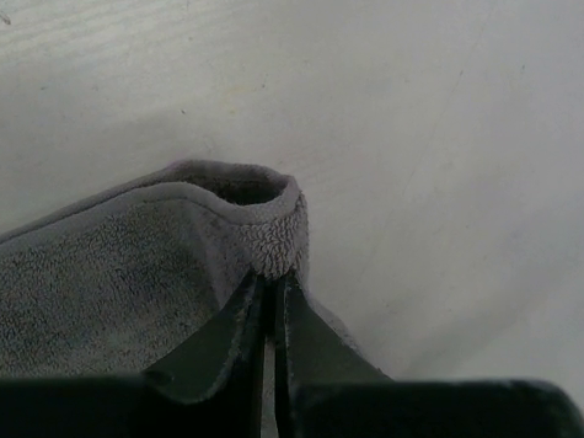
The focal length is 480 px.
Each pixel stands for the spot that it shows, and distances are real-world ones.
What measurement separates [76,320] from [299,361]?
0.414 feet

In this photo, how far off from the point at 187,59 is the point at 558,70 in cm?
22.6

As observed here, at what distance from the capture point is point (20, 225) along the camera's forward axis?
16.8 cm

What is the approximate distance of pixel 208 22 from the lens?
0.181 m

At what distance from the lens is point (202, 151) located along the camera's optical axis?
192mm

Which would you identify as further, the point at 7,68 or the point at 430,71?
the point at 430,71

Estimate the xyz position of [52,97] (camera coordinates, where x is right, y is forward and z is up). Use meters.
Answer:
(-0.082, 0.163, 0.042)

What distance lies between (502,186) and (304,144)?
138 millimetres

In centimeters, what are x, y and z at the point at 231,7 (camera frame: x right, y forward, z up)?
(-2.4, 18.3, 8.2)

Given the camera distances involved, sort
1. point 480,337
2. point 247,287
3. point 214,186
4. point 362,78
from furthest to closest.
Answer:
point 480,337 > point 362,78 > point 214,186 > point 247,287

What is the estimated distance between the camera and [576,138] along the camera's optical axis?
30.3 centimetres

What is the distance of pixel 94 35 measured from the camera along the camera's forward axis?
0.164m

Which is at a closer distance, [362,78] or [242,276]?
[242,276]

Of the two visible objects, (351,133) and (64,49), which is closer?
(64,49)

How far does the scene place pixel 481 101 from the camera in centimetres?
25.7

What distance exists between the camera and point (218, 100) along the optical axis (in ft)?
0.623

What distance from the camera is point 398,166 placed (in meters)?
0.240

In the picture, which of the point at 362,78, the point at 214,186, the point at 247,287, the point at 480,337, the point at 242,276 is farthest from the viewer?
the point at 480,337

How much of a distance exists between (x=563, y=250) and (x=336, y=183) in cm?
19.7

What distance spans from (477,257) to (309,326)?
0.215m

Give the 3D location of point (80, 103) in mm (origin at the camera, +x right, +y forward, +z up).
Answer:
(-75, 168, 41)

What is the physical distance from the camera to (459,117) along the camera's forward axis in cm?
25.1

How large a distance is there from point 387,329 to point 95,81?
0.620 feet
